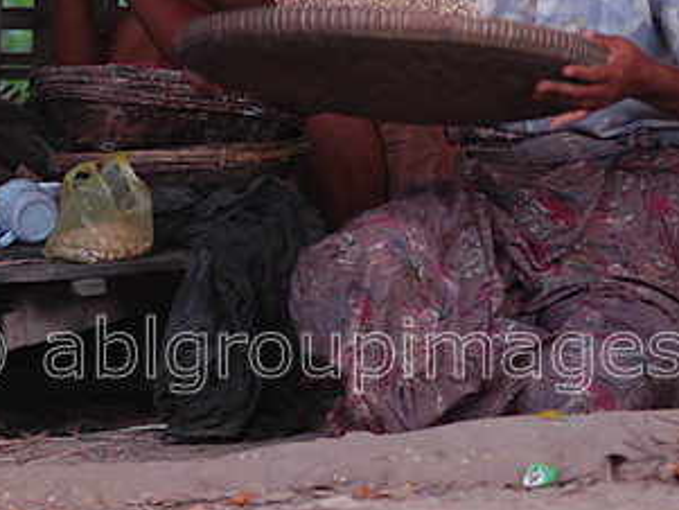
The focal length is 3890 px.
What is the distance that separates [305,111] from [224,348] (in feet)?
1.68

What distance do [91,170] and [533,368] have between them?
1.27m

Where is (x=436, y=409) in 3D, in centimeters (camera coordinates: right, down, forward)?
(16, 26, 662)

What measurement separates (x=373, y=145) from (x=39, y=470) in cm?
233

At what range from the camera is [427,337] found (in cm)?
661

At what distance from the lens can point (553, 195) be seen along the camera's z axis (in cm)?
693

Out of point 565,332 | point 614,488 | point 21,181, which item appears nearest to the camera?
point 614,488

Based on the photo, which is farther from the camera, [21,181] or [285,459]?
[21,181]

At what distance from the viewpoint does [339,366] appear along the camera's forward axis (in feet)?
21.5

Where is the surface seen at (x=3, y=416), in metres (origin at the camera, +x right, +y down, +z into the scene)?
(-0.71, 0.34, 8.21)

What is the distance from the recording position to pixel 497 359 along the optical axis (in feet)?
22.0

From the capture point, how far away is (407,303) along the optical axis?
6621 millimetres

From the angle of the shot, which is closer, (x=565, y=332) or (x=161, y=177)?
(x=565, y=332)

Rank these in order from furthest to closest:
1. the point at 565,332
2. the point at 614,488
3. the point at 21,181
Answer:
the point at 21,181 → the point at 565,332 → the point at 614,488

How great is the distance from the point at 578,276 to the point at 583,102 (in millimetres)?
727

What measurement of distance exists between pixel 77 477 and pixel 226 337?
1.02m

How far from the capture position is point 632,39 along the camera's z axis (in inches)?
272

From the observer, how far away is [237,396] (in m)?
7.32

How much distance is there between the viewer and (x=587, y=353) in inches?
260

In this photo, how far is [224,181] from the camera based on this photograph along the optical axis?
326 inches

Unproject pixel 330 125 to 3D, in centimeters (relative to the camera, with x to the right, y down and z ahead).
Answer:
(-2, -28, 851)

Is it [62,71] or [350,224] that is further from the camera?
[62,71]

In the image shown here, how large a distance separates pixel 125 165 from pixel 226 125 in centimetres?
91
